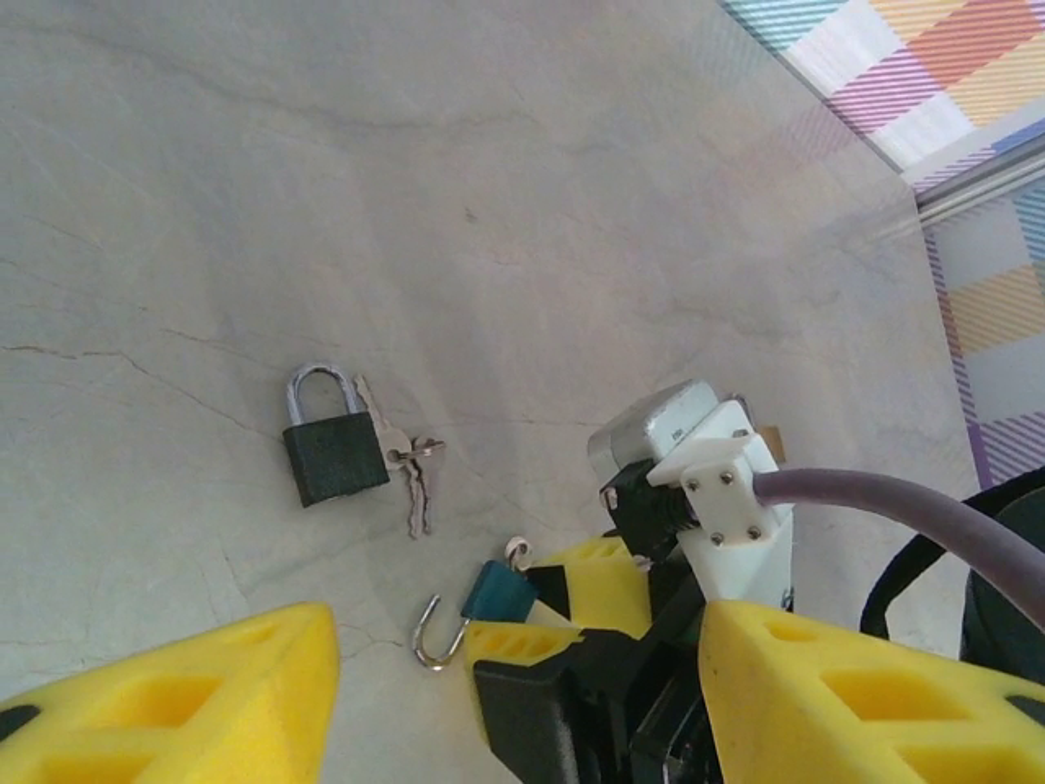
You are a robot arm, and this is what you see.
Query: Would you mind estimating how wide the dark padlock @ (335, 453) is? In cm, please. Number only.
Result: 3.2
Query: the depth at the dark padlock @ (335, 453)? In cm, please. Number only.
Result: 22.6
